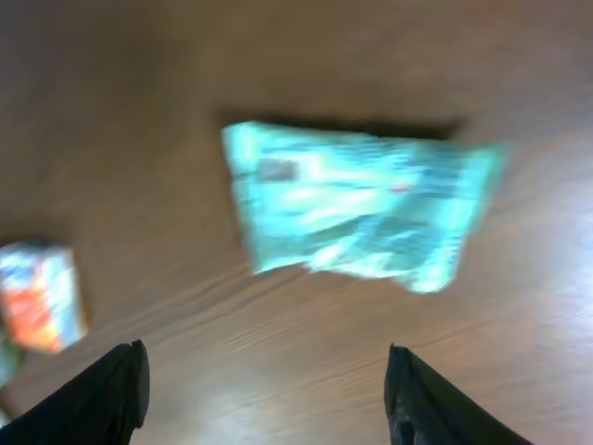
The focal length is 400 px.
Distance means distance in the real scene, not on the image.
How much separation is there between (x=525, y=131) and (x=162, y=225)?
211mm

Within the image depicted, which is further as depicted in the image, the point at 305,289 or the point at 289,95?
the point at 305,289

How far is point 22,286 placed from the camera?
0.873 ft

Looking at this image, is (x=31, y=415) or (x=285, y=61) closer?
(x=31, y=415)

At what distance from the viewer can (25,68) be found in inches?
9.49

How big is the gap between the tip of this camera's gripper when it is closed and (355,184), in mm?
128

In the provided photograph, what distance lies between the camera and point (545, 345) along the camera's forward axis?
0.782 ft

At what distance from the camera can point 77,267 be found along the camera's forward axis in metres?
0.283

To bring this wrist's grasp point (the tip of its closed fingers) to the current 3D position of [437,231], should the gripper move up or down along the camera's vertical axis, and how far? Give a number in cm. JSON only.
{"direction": "up", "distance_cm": 3.0}

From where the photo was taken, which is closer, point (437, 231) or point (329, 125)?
point (437, 231)

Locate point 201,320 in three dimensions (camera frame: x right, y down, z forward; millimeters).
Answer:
(-67, 69, 277)

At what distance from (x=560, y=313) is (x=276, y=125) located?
0.185 meters

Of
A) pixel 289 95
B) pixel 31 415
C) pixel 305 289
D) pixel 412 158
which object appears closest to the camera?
pixel 31 415

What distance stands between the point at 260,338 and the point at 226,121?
144 mm

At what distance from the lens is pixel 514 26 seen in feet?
0.631

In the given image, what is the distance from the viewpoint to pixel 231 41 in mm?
215

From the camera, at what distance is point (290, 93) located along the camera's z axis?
218mm

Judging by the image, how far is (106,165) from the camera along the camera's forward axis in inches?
9.92

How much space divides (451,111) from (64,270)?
266mm

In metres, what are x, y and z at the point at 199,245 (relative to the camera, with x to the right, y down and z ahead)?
(-0.064, 0.015, 0.258)

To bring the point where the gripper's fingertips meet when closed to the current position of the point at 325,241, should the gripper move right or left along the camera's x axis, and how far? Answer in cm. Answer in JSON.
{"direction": "right", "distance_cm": 2.5}

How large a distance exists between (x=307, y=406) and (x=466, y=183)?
187mm

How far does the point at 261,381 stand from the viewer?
28.4 centimetres

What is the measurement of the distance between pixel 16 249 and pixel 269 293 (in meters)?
0.185

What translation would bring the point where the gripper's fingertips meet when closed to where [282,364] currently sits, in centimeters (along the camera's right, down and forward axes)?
(0.0, 6.2, 18.1)

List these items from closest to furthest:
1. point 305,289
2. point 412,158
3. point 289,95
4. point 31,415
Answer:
point 31,415 → point 412,158 → point 289,95 → point 305,289

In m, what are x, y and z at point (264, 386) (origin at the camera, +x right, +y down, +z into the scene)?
(-0.023, 0.117, 0.285)
